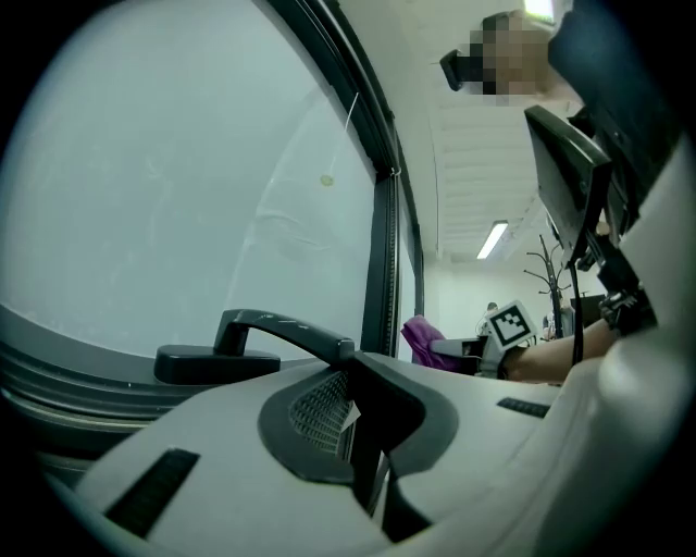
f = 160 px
Q1. Point (206, 337) from point (424, 341), distance? (in centimeters) Answer in JSON.
A1. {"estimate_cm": 35.1}

Q2. Quick check: how far is point (235, 194) from point (322, 297)? (in centimeters) Answer in JSON.
A2. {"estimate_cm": 22.3}

Q3. How far away does point (424, 341) sit from the point where this was shot? (in centimeters) Answer in JSON.
A3. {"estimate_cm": 30.4}

Q4. Please report the distance between the lens and point (206, 337). (in centimeters) Answer in JSON.
A4. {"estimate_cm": 13.0}

Q5. What's the camera's distance to point (235, 194)? (in centimeters) Answer in JSON.
A5. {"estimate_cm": 16.3}

Q6. distance from camera to point (361, 218)? (in centimeters) Answer in JSON.
A6. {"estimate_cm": 51.0}

Q7. the camera and point (471, 227) more than 500 cm apart? Answer in JSON.
A7. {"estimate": false}

